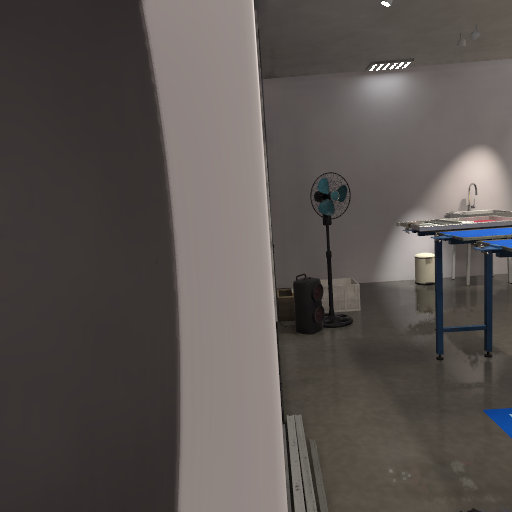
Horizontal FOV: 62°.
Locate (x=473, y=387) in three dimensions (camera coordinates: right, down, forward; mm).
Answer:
(1324, 801, 2616)

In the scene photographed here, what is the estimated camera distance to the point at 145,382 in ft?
1.095

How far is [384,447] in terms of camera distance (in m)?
2.078

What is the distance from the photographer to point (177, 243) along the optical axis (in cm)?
2.0

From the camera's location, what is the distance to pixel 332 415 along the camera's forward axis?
94.85 inches

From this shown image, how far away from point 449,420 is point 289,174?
12.693ft

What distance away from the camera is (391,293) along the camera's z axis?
506.5cm

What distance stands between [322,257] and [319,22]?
286.7 centimetres

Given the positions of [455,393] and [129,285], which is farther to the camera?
[455,393]

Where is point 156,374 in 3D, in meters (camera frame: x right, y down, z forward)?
(-0.085, 0.101, 0.365)

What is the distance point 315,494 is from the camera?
5.871ft

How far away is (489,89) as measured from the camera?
211.21 inches

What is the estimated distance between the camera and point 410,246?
566.3cm

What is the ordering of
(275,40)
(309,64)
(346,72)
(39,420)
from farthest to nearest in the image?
(346,72), (309,64), (275,40), (39,420)

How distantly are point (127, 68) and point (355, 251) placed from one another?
18.160 feet

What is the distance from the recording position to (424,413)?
236.0cm

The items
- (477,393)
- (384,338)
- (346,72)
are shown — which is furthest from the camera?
(346,72)

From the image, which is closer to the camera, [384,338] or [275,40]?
[384,338]

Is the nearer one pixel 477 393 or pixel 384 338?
pixel 477 393

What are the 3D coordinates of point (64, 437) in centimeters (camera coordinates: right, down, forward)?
(-9.1, 8.7, 20.5)

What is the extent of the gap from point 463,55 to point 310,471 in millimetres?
5045

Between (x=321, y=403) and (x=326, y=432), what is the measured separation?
315 mm

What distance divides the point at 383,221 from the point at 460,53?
6.927ft
